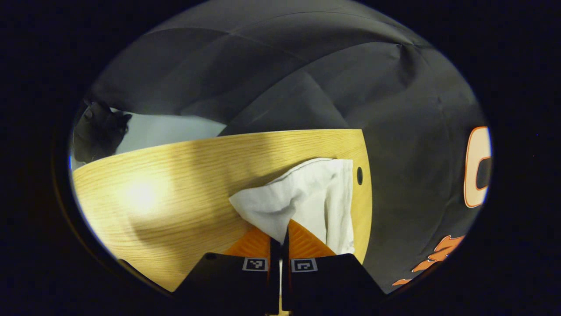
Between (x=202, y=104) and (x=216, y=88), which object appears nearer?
(x=216, y=88)

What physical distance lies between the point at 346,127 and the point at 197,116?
0.671 metres

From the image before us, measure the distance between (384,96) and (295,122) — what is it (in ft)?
1.079

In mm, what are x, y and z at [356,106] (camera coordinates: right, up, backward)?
(234, 195, -363)

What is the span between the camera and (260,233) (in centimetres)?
10.7

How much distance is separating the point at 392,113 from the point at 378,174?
0.241 m

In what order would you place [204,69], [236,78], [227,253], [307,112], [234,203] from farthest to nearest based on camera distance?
[307,112], [236,78], [204,69], [234,203], [227,253]

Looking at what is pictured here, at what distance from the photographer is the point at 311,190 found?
0.609 feet

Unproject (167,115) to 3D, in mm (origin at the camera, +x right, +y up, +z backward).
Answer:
(-597, 272, -516)

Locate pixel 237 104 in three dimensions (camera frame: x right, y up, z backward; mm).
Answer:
(-174, 260, -501)

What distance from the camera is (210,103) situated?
1.558ft

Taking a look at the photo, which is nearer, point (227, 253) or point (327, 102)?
point (227, 253)

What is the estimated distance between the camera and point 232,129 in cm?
63.7

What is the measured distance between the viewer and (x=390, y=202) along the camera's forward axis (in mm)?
371

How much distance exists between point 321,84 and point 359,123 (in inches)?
7.60

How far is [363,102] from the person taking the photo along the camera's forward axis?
13.24 inches

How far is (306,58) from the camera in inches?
10.78

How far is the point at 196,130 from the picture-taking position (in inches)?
24.49

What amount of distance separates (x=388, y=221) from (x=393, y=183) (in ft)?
0.585

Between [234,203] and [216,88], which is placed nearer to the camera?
[234,203]

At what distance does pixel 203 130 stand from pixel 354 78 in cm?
70.6

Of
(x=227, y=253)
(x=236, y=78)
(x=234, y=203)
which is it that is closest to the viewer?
(x=227, y=253)

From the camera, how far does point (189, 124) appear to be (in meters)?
0.599
